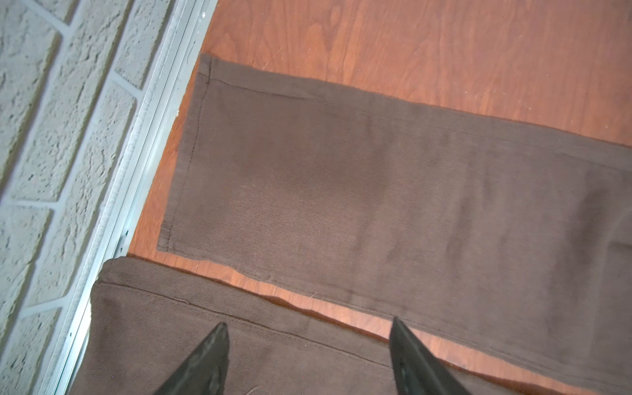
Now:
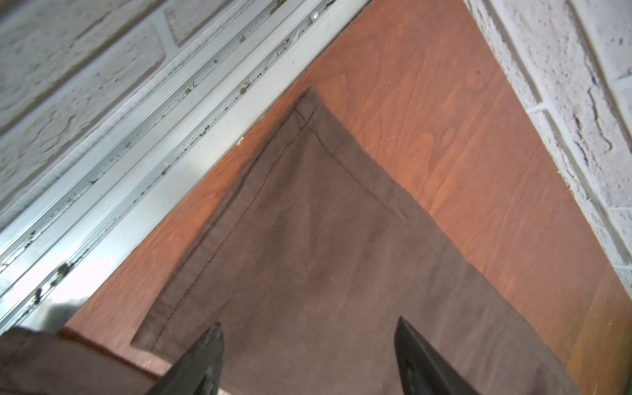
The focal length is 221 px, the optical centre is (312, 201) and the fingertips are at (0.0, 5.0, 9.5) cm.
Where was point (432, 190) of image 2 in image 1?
[337, 64]
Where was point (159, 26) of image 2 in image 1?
[118, 80]
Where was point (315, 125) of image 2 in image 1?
[215, 75]
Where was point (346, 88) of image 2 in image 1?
[231, 39]
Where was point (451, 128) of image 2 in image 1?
[335, 7]
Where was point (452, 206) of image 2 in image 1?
[366, 65]
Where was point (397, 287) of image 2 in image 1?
[334, 153]
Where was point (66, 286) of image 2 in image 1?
[128, 239]
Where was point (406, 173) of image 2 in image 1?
[306, 66]
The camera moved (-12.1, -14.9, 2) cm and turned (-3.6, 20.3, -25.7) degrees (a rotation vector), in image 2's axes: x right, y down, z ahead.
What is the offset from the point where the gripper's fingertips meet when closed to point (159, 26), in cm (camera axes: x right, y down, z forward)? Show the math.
Match in image 1: (118, 80)
Lens distortion: small
Corrected for the turn = (118, 80) rotated by (3.6, -20.3, 25.7) degrees = (29, -141)
Disparity in y = -141 - 26 = -167 px
Pixels from centre = -141 - 201 = -342 px
Depth = (focal length * move down - pixels from centre * move ahead) / disparity = (221 * (-14.9) - (-342) * 2) / (-167) = (-3292.9 - (-684)) / (-167) = -2608.9 / (-167) = 15.6 cm
Right of the camera ~ -10.8 cm
Down from the camera ~ -11.6 cm
Offset = (right, down, depth) - fingertips = (-10.8, -11.6, 15.6) - (0.0, 5.0, 9.5) = (-10.8, -16.6, 6.1) cm
Would closing now pinch that exact spot? no
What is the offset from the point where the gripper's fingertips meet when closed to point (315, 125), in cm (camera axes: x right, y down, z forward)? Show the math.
Match in image 1: (215, 75)
Lens distortion: small
Corrected for the turn = (215, 75) rotated by (3.6, -20.3, 25.7) degrees = (189, -30)
Disparity in y = -30 - 125 = -155 px
Pixels from centre = -30 - 201 = -231 px
Depth = (focal length * move down - pixels from centre * move ahead) / disparity = (221 * (-14.9) - (-231) * 2) / (-155) = (-3292.9 - (-462)) / (-155) = -2830.9 / (-155) = 18.3 cm
Right of the camera ~ 0.3 cm
Down from the camera ~ -5.9 cm
Offset = (right, down, depth) - fingertips = (0.3, -5.9, 18.3) - (0.0, 5.0, 9.5) = (0.3, -10.9, 8.8) cm
Would closing now pinch that exact spot? no
